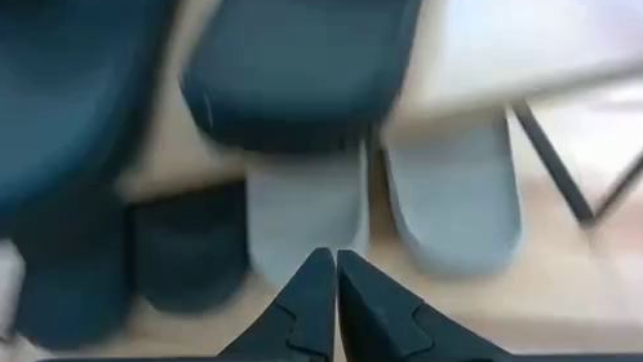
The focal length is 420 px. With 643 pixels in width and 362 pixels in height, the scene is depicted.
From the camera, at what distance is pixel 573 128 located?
0.327 meters

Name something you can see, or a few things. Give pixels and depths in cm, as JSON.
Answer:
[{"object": "grey slides", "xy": [306, 210], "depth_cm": 29.1}]

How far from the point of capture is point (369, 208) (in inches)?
12.02

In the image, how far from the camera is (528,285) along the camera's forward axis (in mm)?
266

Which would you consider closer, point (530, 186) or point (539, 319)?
point (539, 319)

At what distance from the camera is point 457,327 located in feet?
0.216

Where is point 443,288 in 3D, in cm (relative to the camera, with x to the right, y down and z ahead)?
(7.8, 6.9, 27.0)

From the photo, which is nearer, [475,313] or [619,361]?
[619,361]

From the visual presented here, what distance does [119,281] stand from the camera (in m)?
0.274

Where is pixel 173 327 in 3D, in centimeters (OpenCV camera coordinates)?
(-9.9, 9.8, 27.3)

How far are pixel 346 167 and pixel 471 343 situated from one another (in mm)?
243

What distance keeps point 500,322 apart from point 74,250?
0.290 metres

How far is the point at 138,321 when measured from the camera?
0.277m

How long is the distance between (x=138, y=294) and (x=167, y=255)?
0.107 ft

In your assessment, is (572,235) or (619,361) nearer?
(619,361)

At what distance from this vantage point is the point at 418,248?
26.4 cm

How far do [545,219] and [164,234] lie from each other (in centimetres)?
26.3

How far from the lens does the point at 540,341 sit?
248 mm
